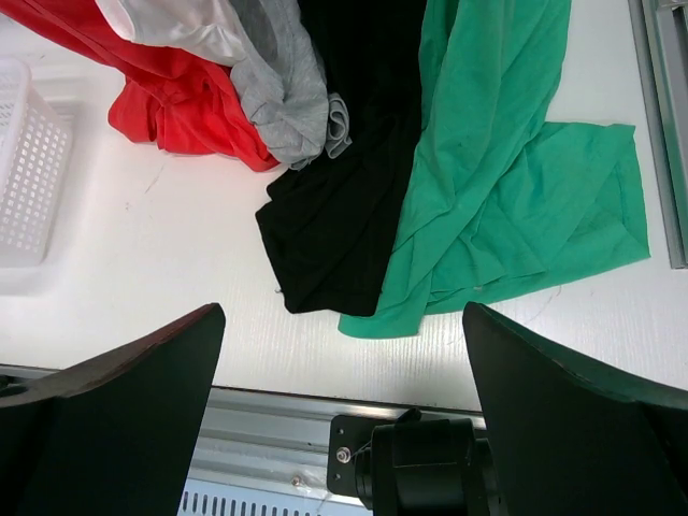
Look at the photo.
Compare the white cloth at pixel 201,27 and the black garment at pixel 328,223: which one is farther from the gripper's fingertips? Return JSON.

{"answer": "white cloth"}

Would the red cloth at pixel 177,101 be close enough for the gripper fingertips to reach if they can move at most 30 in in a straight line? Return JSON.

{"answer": true}

